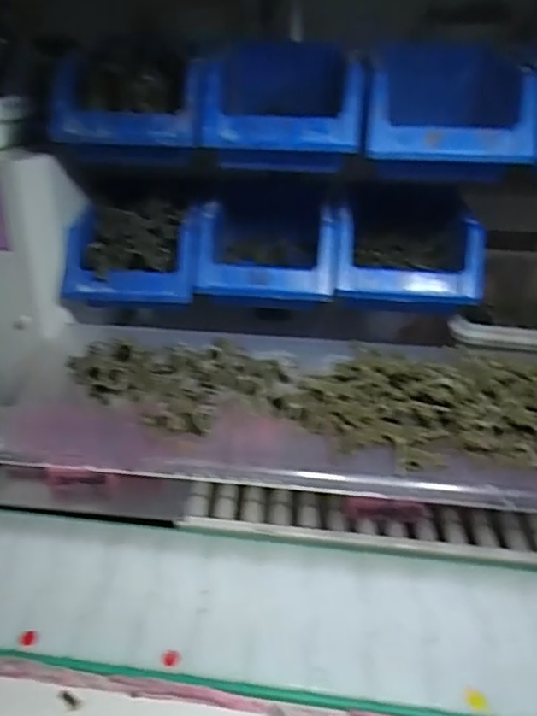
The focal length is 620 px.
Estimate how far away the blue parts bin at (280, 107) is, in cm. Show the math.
Edge pixels: (201, 106), (362, 106)
True size ~ 14.7 cm
Size in the image = 362 - 201 = 161 px
Distance = focal length * true size / size in the image = 620 * 14.7 / 161 = 56.6 cm
